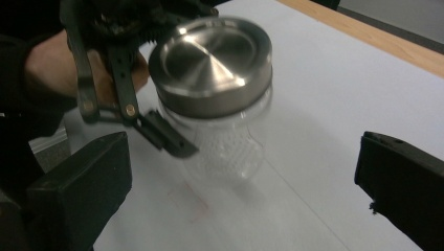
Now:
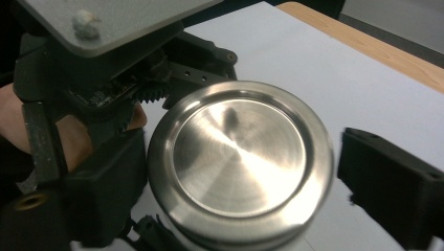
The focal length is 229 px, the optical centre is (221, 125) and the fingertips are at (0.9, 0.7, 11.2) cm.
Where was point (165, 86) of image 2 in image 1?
[162, 29]
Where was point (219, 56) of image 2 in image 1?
[203, 10]
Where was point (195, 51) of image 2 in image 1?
[184, 6]
